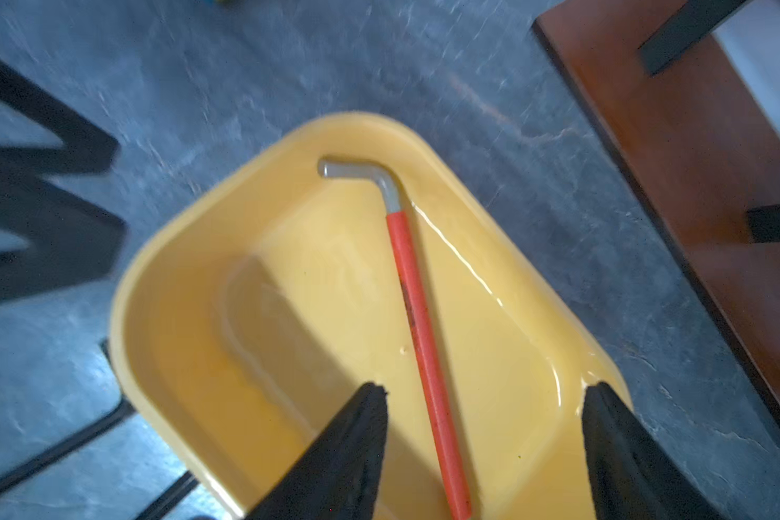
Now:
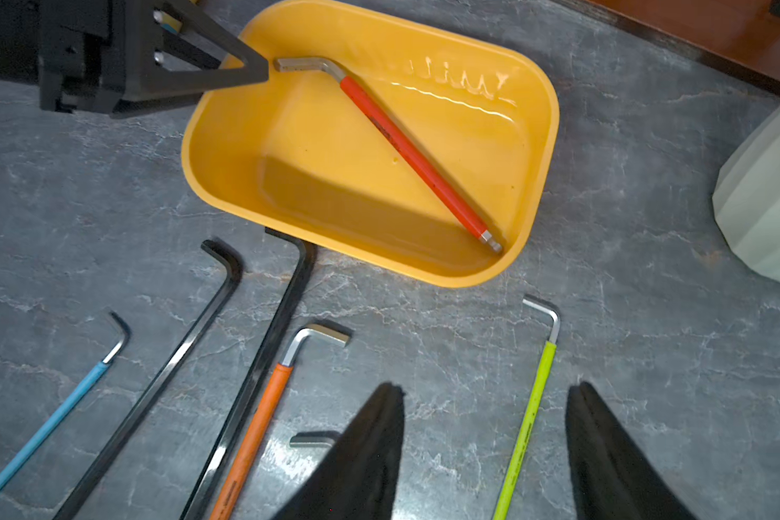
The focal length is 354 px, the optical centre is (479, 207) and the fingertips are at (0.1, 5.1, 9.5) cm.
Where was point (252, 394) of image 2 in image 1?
out of view
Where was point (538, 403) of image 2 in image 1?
out of view
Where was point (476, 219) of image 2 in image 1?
[463, 494]
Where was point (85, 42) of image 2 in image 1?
out of view
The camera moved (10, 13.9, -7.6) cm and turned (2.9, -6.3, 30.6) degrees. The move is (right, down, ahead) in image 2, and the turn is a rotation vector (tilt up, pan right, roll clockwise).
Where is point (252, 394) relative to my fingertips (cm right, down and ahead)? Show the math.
In image 1: out of view, so can't triangulate
Depth ≈ 25.3 cm
Right of the camera ≈ -16.3 cm
Down from the camera ≈ 12.5 cm
Offset = (right, down, depth) - fingertips = (-16.3, 12.5, 25.3) - (0.1, 5.1, 9.5) = (-16.4, 7.4, 15.8) cm
Between the fingers? no
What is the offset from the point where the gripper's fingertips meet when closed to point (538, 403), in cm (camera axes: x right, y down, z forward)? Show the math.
In image 1: out of view, so can't triangulate
Depth ≈ 24.9 cm
Right of the camera ≈ 4.2 cm
Down from the camera ≈ 12.9 cm
Offset = (right, down, depth) - fingertips = (4.2, 12.9, 24.9) - (0.1, 5.1, 9.5) = (4.1, 7.8, 15.4) cm
Between the fingers? no
